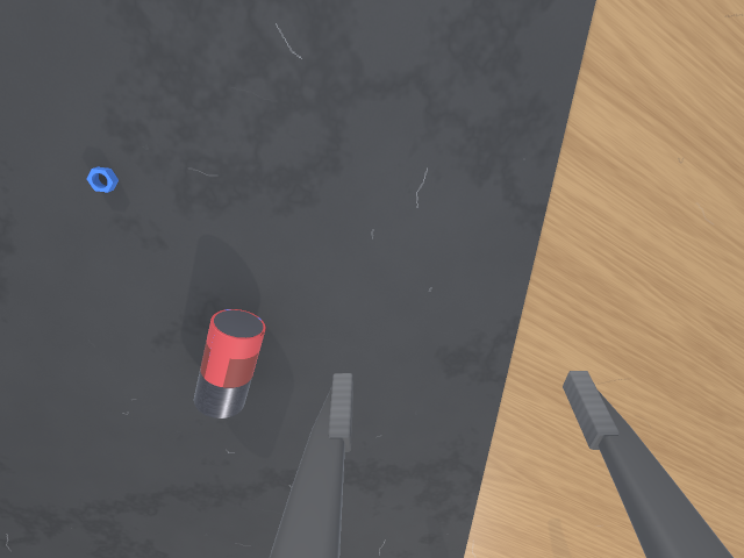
The photo places the battery at a depth of 196 mm.
The photo places the nut at a depth of 183 mm.
The photo places the surface at (x=619, y=36) at a depth of 169 mm.
The photo places the surface at (x=742, y=192) at a depth of 198 mm.
The photo places the surface at (x=493, y=44) at a depth of 167 mm.
